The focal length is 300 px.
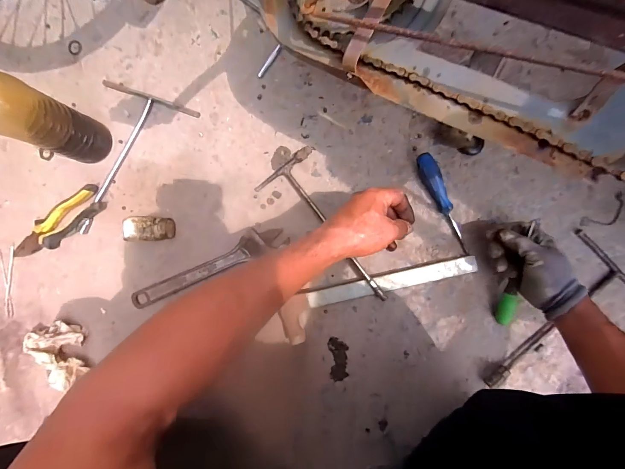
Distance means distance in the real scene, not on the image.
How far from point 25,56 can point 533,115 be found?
31.67 inches

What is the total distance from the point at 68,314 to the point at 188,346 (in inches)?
18.73

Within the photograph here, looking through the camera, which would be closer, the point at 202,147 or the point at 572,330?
the point at 572,330

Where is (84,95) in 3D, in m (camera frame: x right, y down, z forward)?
(-0.409, -0.251, 0.543)

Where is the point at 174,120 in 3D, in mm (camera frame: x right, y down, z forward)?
(-243, -202, 533)

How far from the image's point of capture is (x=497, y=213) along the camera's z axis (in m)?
0.508

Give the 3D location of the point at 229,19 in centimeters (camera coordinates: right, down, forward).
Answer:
(-14.5, -37.4, 52.4)

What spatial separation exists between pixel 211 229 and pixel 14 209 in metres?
0.369

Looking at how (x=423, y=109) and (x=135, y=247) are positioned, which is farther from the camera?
(x=135, y=247)

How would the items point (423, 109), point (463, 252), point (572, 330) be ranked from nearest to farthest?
point (423, 109) → point (572, 330) → point (463, 252)

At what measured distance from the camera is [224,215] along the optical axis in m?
0.527

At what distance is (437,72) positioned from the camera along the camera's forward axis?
0.301 m

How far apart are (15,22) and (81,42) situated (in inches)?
4.96

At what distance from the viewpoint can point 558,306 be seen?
40.6cm

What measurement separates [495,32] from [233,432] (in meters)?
0.820

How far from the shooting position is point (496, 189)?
1.667ft

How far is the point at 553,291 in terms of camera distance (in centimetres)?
40.3

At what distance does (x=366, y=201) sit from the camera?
0.350 m

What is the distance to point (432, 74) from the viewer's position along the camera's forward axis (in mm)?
302

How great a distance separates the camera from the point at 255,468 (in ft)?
1.707

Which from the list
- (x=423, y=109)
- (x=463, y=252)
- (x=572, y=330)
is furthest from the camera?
(x=463, y=252)

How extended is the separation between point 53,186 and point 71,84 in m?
0.189
